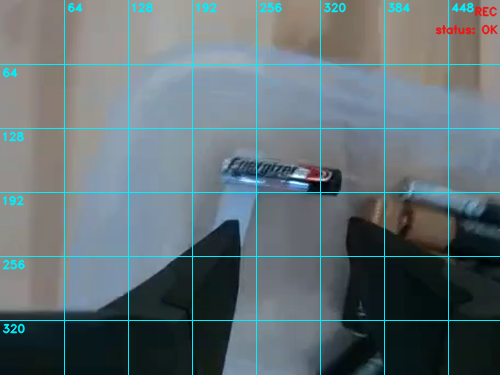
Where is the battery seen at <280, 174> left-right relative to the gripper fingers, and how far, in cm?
Just about 0.4 centimeters to the left.
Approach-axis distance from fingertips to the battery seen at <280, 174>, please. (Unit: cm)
2.3 centimeters more.
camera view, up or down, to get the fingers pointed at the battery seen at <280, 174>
The gripper should go up.
